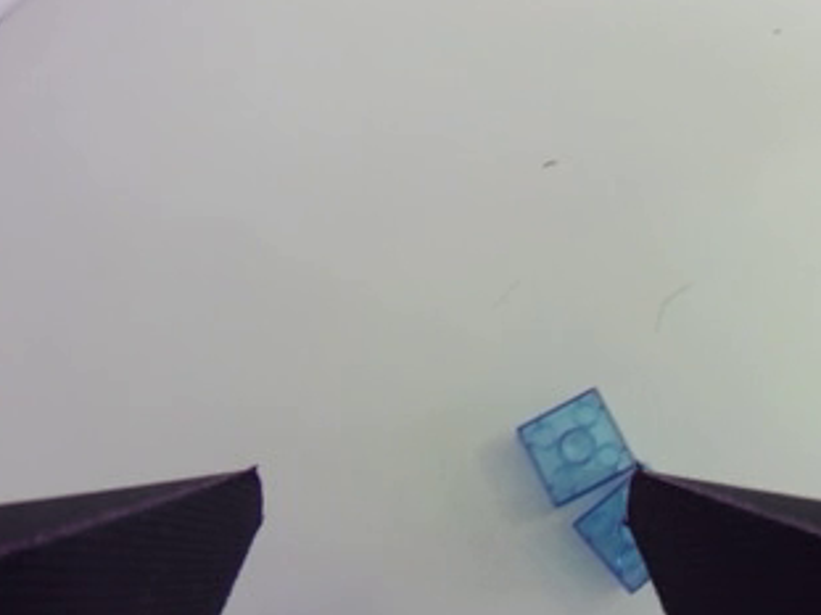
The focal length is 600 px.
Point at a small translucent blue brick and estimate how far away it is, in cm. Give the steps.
Position in the image: (576, 450)
Opposite edges: (533, 469), (616, 428)
Size in the image = √((616 - 533)² + (469 - 428)²) = 93 px
Physical size ≈ 3.1 cm
Depth = focal length × physical size / size in the image = 600 × 3.1 / 93 = 20.0 cm
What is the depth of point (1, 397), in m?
0.295
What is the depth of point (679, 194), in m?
0.229
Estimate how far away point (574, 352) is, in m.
0.222
